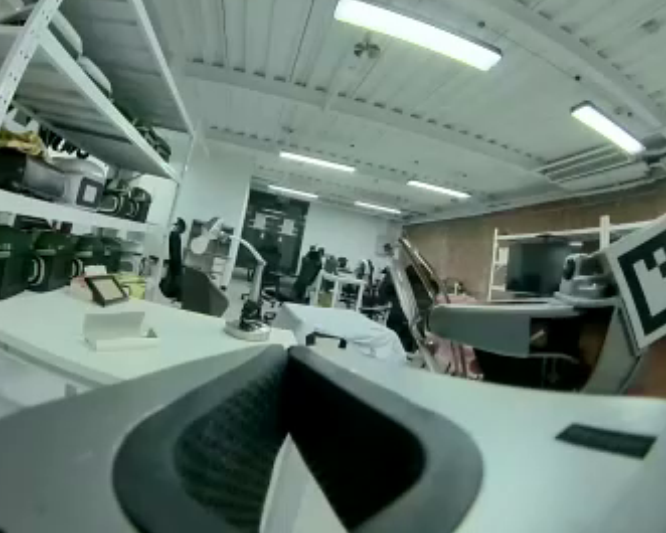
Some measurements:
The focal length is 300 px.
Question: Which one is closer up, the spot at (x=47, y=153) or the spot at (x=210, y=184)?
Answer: The nearer one is the spot at (x=47, y=153).

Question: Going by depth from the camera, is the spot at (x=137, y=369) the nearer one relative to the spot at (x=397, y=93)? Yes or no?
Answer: yes

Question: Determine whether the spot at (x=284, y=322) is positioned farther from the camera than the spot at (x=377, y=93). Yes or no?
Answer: no

